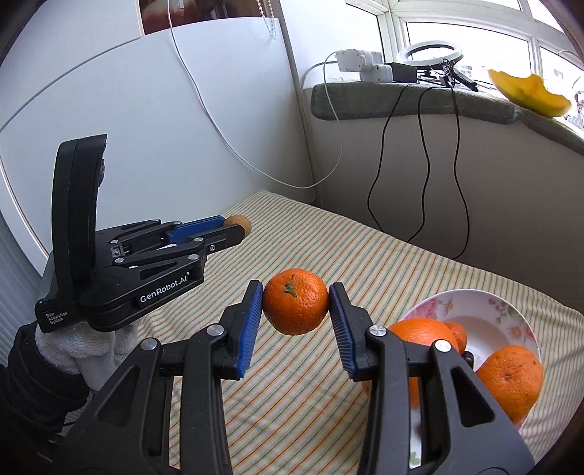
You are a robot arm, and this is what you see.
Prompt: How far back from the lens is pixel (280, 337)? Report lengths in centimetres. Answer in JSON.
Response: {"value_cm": 21.9}

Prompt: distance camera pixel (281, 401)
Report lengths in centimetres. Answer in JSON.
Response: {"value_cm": 16.1}

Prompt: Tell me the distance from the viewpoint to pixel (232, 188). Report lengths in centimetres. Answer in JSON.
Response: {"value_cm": 45.0}

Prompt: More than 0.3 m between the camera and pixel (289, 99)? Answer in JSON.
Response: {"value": true}

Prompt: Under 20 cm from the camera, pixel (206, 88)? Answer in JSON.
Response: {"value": false}

